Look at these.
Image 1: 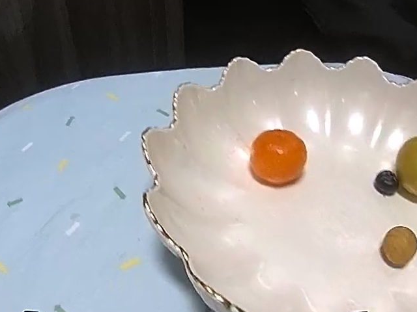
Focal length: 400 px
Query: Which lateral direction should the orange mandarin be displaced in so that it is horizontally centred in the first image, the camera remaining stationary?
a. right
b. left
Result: b
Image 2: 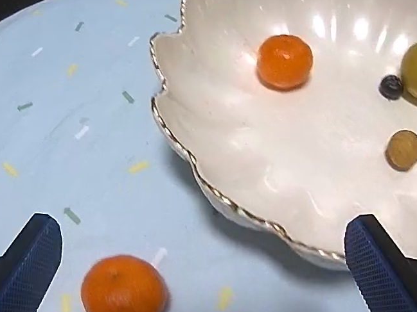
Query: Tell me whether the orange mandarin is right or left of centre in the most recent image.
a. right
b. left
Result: a
